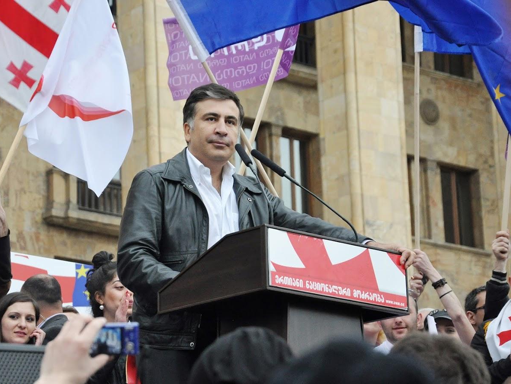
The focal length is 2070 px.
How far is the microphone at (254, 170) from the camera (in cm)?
944.4
